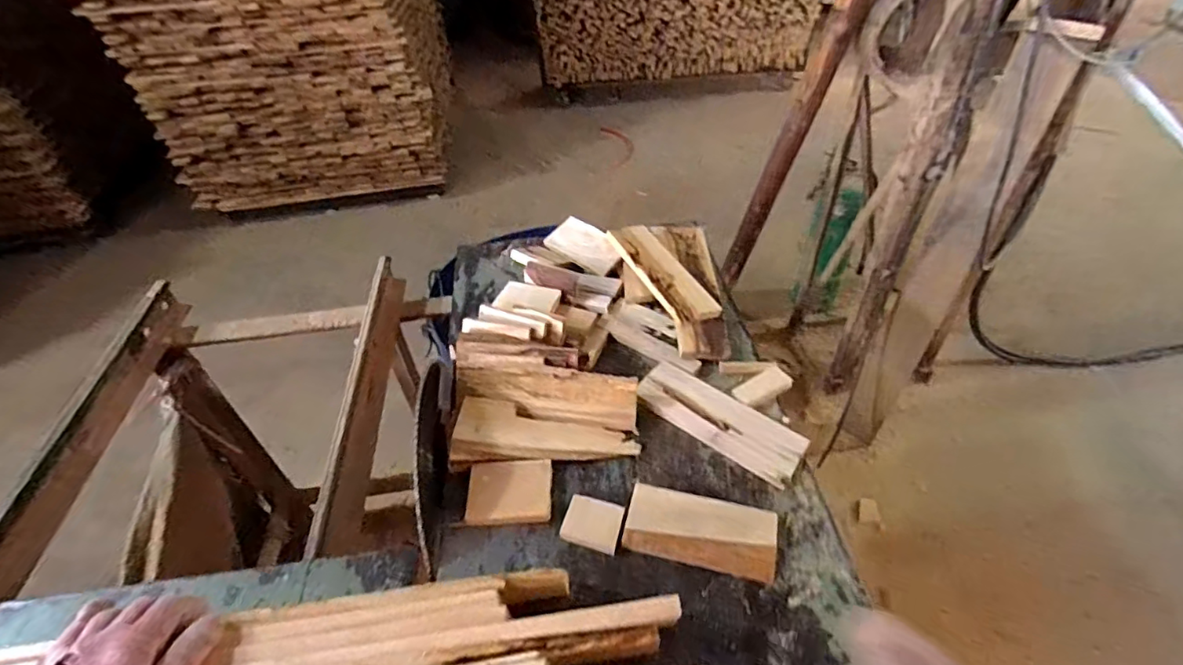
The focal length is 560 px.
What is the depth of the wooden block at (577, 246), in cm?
89.4
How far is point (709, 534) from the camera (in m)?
0.56
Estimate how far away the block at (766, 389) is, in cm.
69.7
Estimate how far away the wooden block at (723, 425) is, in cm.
66.7
